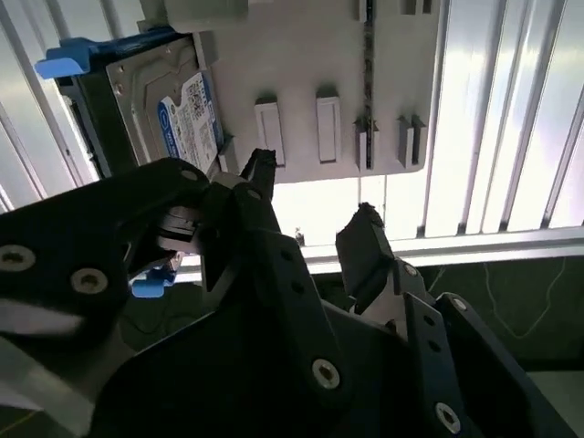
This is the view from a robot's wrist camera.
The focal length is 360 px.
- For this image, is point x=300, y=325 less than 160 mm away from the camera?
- Yes
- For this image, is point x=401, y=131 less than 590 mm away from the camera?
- Yes
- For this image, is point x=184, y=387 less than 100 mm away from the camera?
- Yes
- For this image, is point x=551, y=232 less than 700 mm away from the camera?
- Yes
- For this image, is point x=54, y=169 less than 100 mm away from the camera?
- No
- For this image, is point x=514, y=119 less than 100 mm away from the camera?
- No
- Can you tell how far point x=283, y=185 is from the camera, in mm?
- Roughly 333 mm
